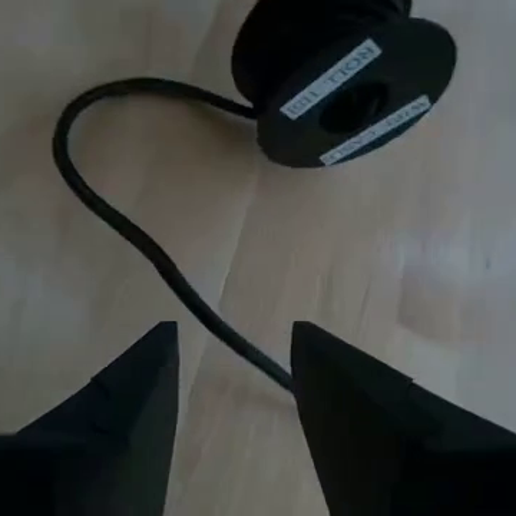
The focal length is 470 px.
> Suppose the dark disc at 361,92 gets nudged to the right in the picture; would it end up more centred?
no
> If this photo were rotated a quarter turn clockwise, which part would the spool at 346,63 end up in, top or bottom?
bottom
